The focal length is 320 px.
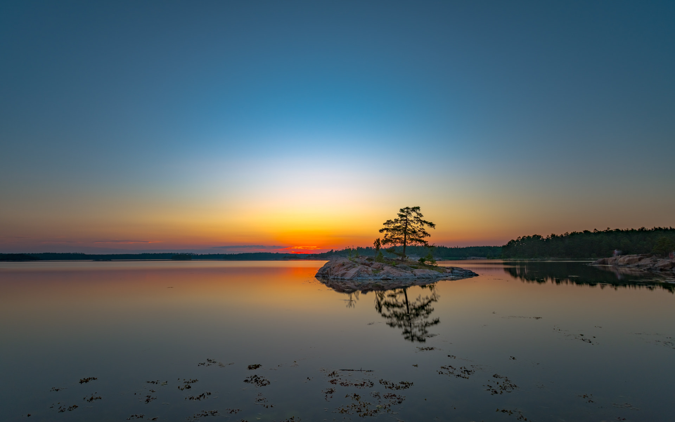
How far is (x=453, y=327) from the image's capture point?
21.8 metres

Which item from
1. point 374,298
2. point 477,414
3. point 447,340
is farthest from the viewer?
point 374,298

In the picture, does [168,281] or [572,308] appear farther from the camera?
[168,281]

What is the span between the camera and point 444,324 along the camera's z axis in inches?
898

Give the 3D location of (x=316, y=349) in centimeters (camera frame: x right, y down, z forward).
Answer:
(-111, 738, 1694)

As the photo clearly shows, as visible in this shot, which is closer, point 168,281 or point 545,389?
point 545,389

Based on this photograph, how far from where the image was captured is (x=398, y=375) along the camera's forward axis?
518 inches

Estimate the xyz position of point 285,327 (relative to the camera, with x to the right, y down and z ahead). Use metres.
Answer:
(-3.60, 8.15, 22.27)

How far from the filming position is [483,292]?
133 feet

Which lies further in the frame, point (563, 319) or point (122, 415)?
point (563, 319)

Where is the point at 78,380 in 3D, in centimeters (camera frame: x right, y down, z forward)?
(-1057, 691, 1299)

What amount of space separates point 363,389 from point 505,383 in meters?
5.43

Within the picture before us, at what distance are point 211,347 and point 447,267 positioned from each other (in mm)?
67583

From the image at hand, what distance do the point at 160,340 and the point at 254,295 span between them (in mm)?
20485

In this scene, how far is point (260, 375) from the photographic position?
43.8 feet

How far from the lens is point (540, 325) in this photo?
72.2ft

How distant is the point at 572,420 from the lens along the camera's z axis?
30.6 ft

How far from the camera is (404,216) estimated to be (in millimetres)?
73375

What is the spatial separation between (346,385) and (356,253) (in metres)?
59.5

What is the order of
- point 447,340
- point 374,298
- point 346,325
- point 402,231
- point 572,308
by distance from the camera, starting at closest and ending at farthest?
1. point 447,340
2. point 346,325
3. point 572,308
4. point 374,298
5. point 402,231

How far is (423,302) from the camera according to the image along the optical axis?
3300 cm

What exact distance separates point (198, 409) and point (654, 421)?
13.8 m

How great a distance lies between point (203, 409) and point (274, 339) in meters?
8.94
